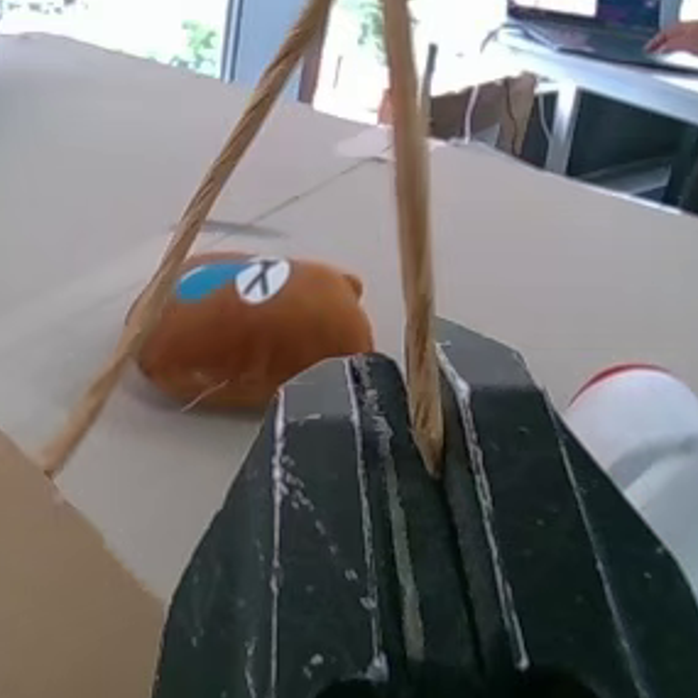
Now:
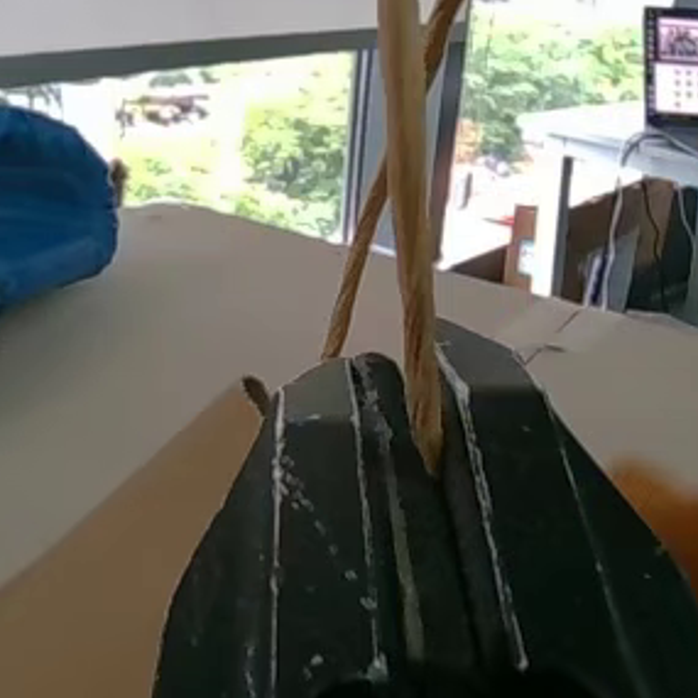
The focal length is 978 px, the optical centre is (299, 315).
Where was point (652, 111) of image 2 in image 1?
[512, 3]
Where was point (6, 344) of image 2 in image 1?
out of view
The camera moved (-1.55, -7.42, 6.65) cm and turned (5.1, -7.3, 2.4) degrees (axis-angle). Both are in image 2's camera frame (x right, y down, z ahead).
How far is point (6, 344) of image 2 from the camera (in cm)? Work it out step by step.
Same point in image 1: out of view, so can't triangulate
Depth by eye: about 56.0 cm
